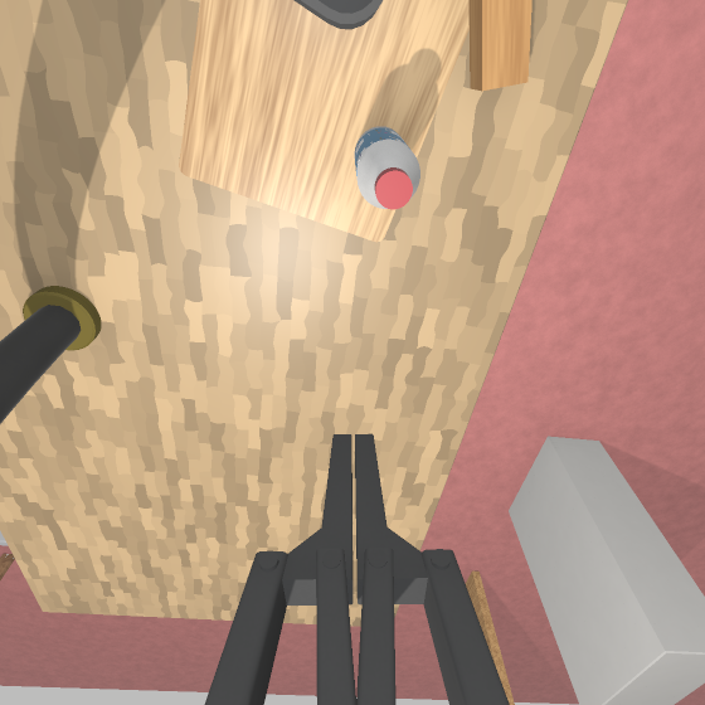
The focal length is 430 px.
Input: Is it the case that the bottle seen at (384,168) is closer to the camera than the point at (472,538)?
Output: yes
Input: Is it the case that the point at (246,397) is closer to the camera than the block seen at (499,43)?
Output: no
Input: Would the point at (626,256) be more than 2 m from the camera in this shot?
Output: no
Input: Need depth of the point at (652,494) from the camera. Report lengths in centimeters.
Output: 220.5
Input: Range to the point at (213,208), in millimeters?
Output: 515
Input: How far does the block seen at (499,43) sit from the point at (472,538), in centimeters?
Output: 244.7
